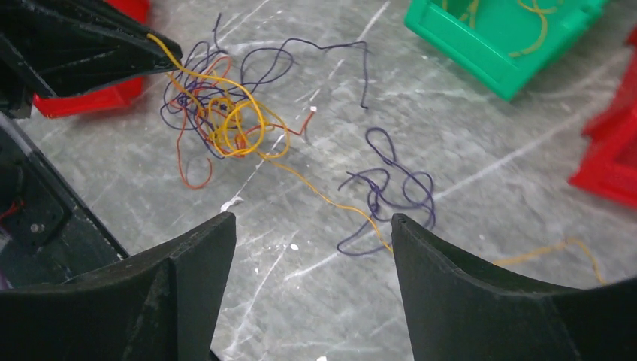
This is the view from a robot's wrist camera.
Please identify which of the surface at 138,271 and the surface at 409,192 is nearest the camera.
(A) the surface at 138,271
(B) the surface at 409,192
(A) the surface at 138,271

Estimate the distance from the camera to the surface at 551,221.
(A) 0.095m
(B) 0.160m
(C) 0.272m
(C) 0.272m

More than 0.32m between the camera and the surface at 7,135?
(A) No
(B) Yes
(B) Yes

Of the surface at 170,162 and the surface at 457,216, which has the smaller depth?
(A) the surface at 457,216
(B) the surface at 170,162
(A) the surface at 457,216

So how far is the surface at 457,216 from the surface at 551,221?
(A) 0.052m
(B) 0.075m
(B) 0.075m

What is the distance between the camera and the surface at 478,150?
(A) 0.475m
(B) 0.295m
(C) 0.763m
(B) 0.295m

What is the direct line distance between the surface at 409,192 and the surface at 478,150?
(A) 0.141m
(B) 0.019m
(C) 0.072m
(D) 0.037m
(C) 0.072m

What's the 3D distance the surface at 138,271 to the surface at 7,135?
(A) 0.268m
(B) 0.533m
(B) 0.533m

